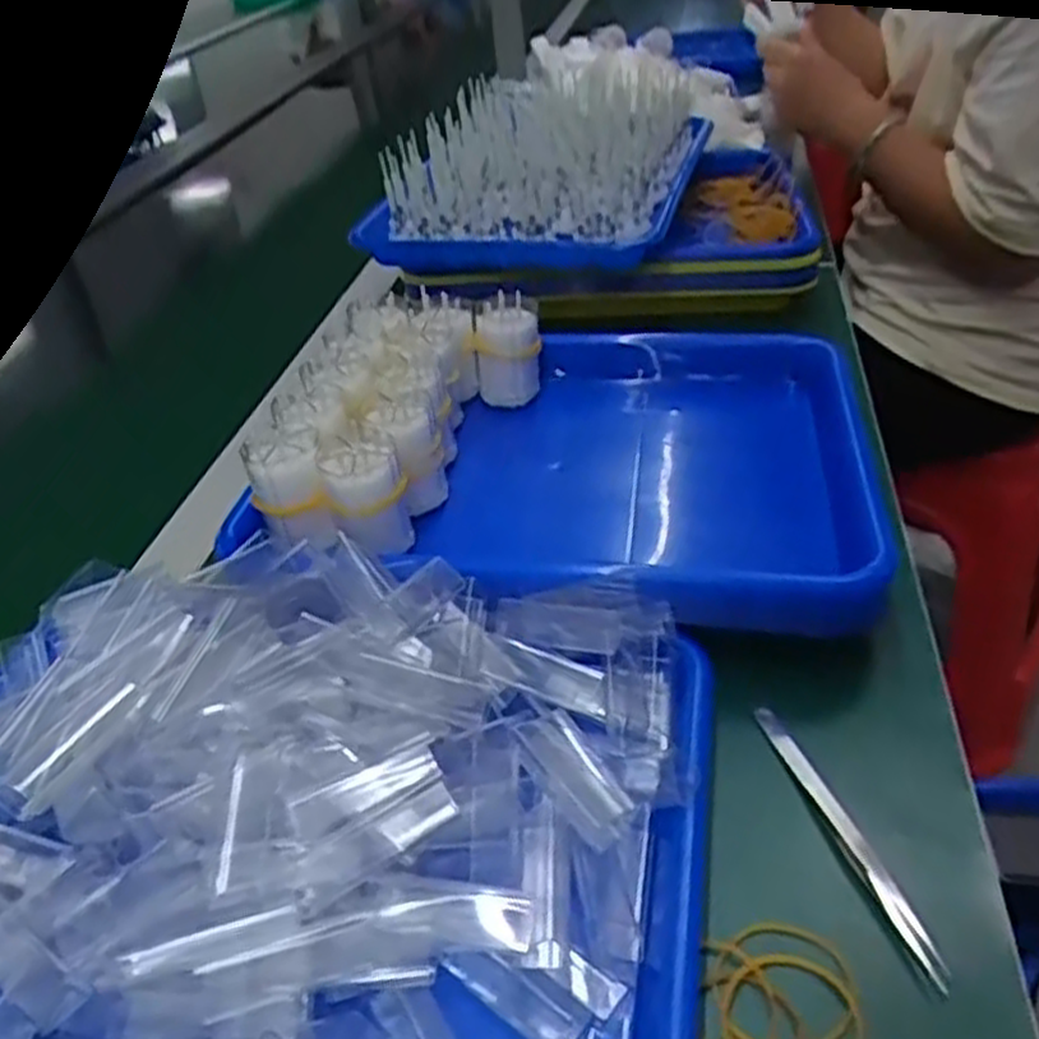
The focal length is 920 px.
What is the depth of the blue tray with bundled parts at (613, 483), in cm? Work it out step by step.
Edges: (419, 517), (896, 569)
Real size ≈ 27.2 cm
Size in pixels = √((896 - 419)² + (569 - 517)²) = 480 px
Distance = focal length × real size / size in pixels = 920 × 27.2 / 480 = 52.1 cm
